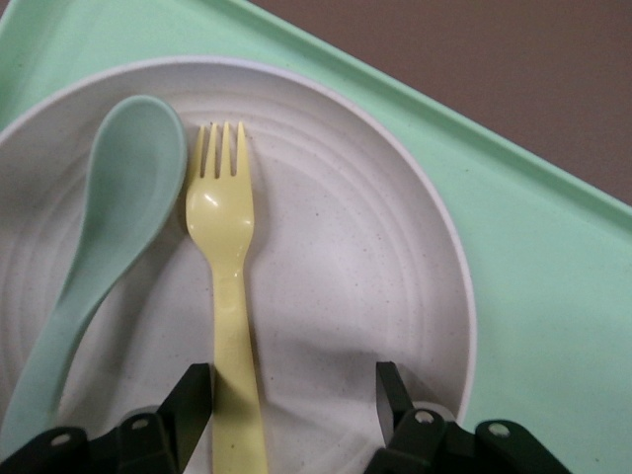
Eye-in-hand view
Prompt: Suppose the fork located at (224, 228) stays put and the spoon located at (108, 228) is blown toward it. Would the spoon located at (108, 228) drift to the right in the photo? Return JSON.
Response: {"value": "yes"}

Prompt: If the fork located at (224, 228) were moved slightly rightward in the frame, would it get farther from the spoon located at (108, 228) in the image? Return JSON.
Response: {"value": "yes"}

